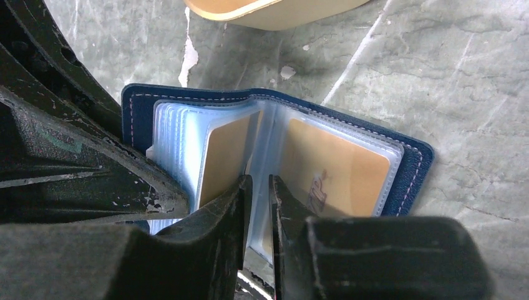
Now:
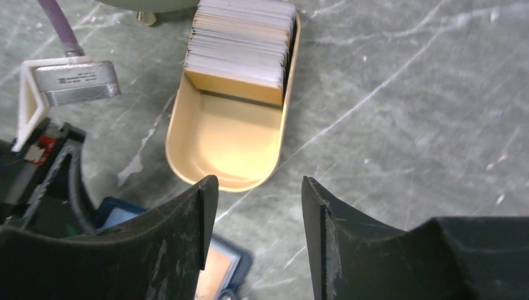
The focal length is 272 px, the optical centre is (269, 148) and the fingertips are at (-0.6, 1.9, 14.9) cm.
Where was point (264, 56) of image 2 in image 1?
out of view
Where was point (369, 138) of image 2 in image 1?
out of view
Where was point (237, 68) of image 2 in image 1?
out of view
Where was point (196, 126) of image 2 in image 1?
out of view
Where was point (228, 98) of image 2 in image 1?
out of view
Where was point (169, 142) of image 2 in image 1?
out of view
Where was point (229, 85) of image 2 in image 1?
out of view
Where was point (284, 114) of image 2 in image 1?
out of view
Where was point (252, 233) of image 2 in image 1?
[418, 105]
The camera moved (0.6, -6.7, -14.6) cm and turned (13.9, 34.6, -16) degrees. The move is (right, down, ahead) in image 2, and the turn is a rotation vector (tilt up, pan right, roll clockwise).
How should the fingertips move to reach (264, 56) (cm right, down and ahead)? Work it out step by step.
In image 1: out of view, so can't triangulate
Depth ≈ 22.9 cm
Right of the camera = (x − centre x) × depth ÷ focal length = (264 − 269) × 22.9 ÷ 272 = -0.4 cm
Down from the camera = (y − centre y) × depth ÷ focal length = (56 − 148) × 22.9 ÷ 272 = -7.7 cm
From the fingertips = (right, down, depth) − fingertips = (-0.4, -7.7, 22.9) − (-0.6, 1.9, 14.9) = (0.2, -9.6, 8.0) cm
Between the fingers? no
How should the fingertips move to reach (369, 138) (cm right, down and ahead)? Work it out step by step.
In image 1: out of view, so can't triangulate
Depth ≈ 27.2 cm
Right of the camera = (x − centre x) × depth ÷ focal length = (369 − 269) × 27.2 ÷ 272 = 10.0 cm
Down from the camera = (y − centre y) × depth ÷ focal length = (138 − 148) × 27.2 ÷ 272 = -1.0 cm
From the fingertips = (right, down, depth) − fingertips = (10.0, -1.0, 27.2) − (-0.6, 1.9, 14.9) = (10.6, -2.9, 12.3) cm
Between the fingers? no
